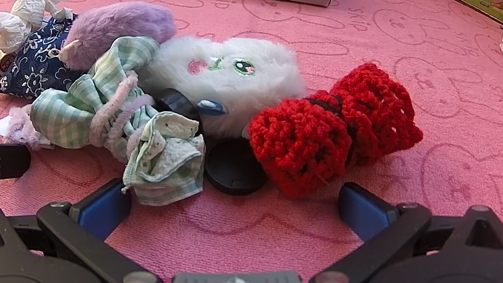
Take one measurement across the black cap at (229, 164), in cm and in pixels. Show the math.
Real span ≈ 3.1 cm
Opposite edges: (217, 142), (246, 195)
Span in pixels = √((246 - 217)² + (195 - 142)²) = 60 px
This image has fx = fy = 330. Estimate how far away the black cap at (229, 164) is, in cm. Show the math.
Distance from the camera = focal length · real span / span in pixels = 330 · 3.1 / 60 = 17.1 cm
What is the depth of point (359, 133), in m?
0.142
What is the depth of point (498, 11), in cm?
36.0
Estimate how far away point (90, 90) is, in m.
0.144
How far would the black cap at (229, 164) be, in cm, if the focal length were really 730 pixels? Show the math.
Distance from the camera = focal length · real span / span in pixels = 730 · 3.1 / 60 = 37.7 cm
